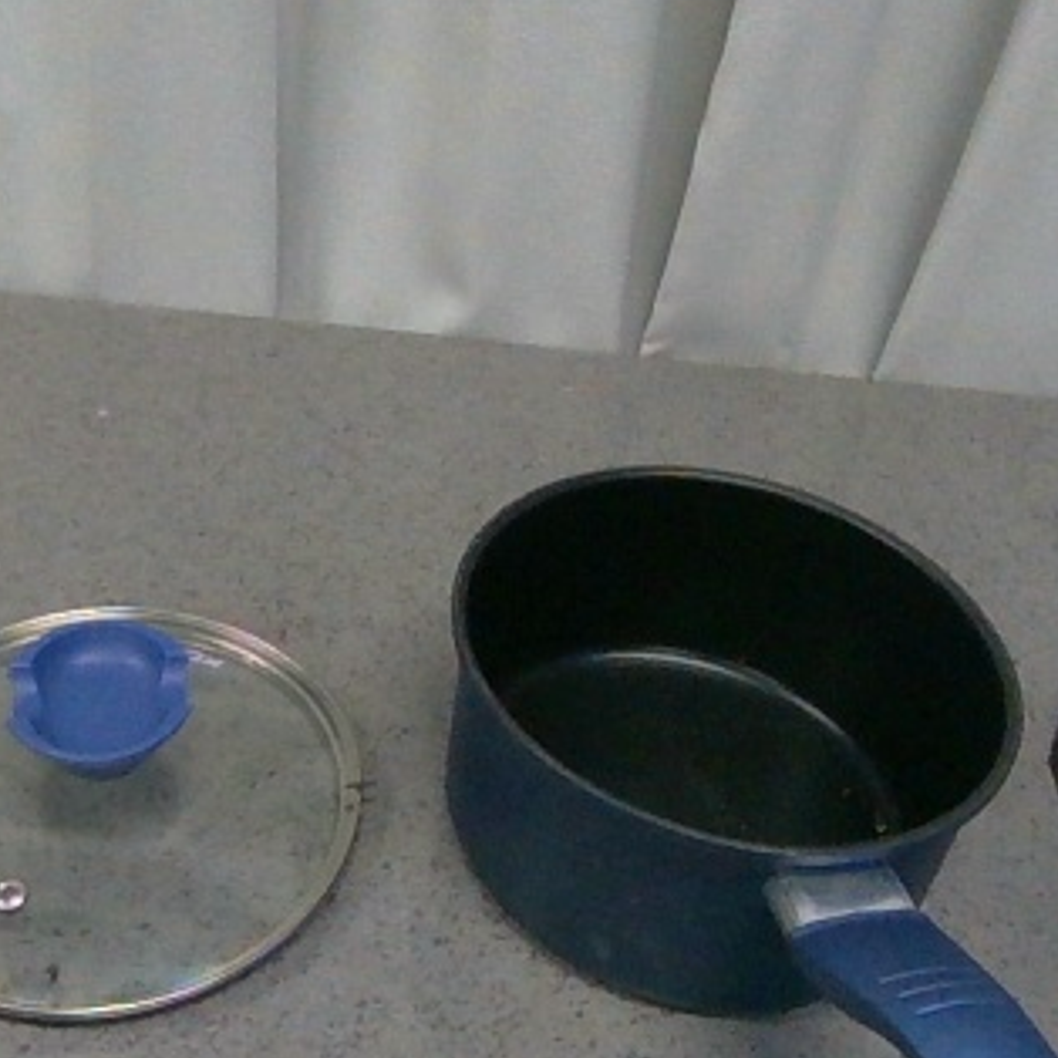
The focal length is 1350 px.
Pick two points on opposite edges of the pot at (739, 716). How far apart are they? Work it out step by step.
Real size ≈ 14.4 cm
Opposite edges: (751, 1011), (986, 622)
Apparent size = sqrt((986 - 751)^2 + (1011 - 622)^2) = 454 px
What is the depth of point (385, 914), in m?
0.418
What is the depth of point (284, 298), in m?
0.743
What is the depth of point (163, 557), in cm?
56.2
